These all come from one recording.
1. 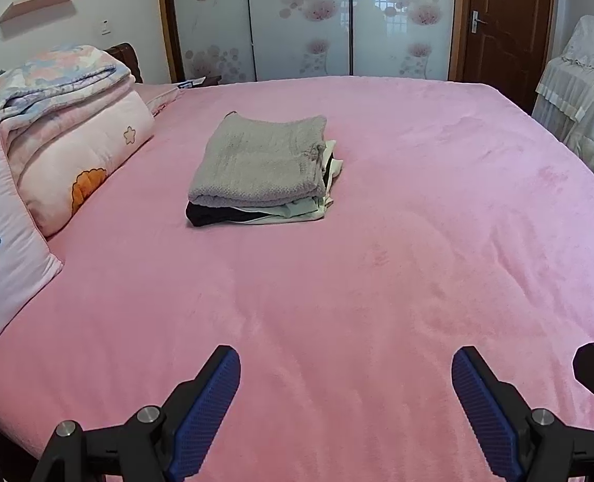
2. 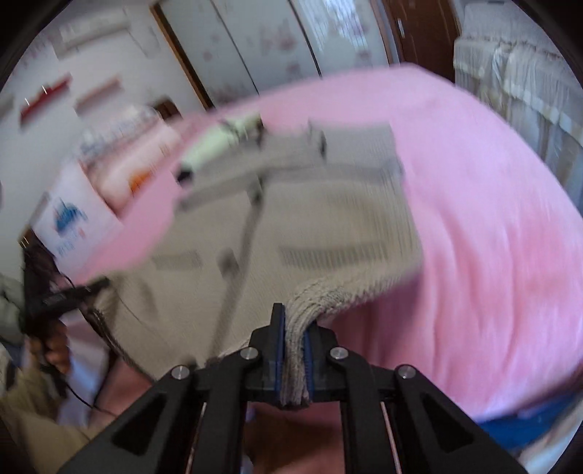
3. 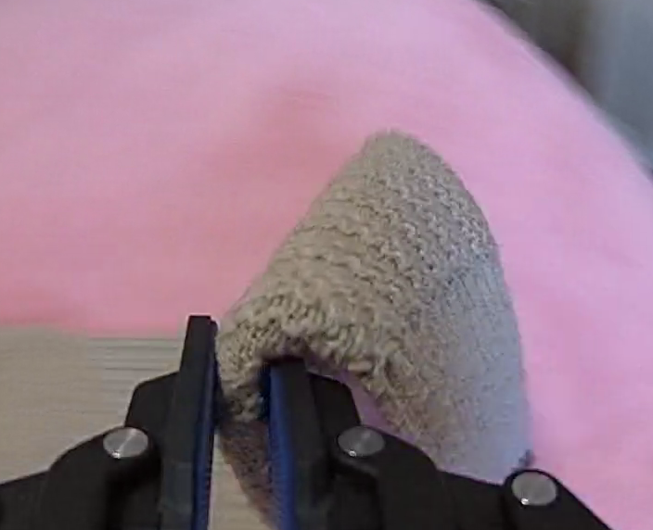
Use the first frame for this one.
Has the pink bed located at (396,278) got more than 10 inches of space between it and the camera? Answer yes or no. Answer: Yes.
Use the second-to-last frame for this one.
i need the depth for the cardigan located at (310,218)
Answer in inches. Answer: 11.8
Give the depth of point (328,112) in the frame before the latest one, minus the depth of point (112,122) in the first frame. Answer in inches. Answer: -9.4
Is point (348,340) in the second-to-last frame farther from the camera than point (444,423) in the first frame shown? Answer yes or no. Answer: No.
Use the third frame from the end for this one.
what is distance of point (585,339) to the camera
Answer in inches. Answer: 11.4
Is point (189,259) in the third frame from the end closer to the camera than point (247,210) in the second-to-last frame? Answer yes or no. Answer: No.
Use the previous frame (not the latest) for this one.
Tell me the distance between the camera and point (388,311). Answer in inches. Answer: 7.6
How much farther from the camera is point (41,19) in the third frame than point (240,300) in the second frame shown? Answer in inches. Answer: 22.9
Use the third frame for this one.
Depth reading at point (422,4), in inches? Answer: 21.2
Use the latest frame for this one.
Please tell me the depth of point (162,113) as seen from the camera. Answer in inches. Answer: 20.2
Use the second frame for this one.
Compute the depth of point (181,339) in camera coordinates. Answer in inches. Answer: 10.0
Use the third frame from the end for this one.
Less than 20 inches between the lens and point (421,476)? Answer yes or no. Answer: Yes.
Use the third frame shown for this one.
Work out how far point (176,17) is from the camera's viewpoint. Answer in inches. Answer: 26.7
